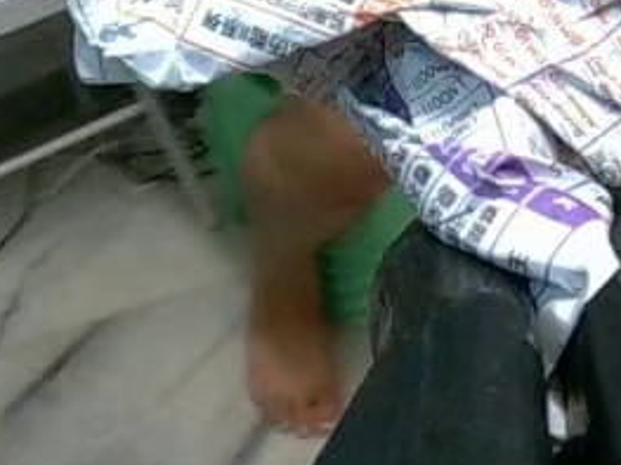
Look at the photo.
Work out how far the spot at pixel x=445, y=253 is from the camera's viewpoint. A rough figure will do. about 8 cm
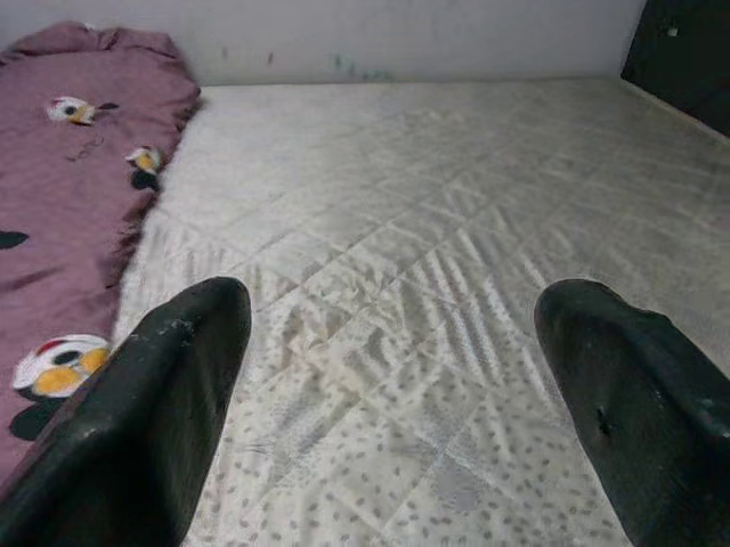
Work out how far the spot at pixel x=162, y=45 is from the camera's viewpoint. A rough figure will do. about 111 cm
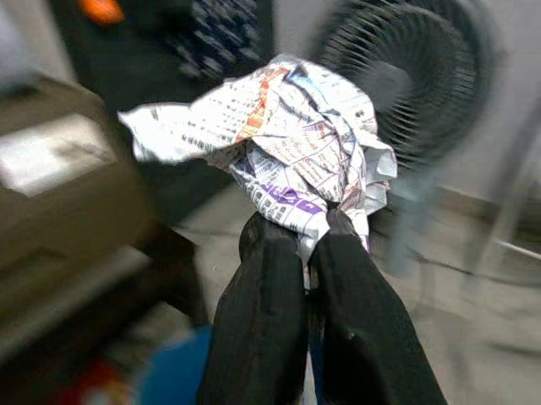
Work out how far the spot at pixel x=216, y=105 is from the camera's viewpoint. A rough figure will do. about 10 cm
